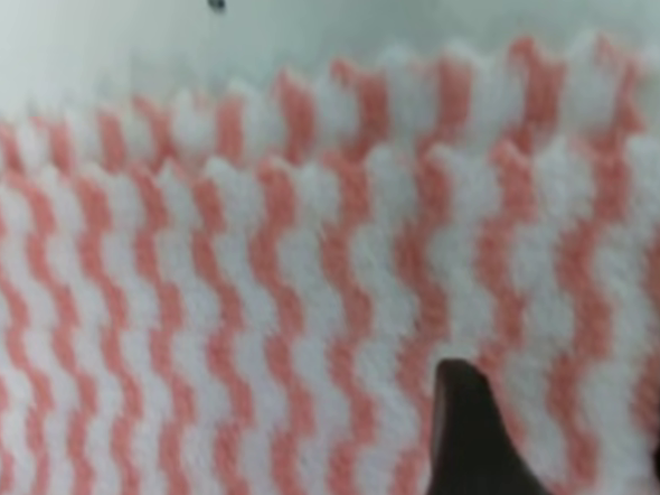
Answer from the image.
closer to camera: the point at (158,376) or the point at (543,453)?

point at (543,453)

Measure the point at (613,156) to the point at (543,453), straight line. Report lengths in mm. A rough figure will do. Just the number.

60

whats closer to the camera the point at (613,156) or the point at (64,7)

point at (613,156)

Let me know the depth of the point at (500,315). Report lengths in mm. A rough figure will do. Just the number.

139

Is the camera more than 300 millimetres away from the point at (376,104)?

Nope

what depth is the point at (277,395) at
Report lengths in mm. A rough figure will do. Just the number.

159

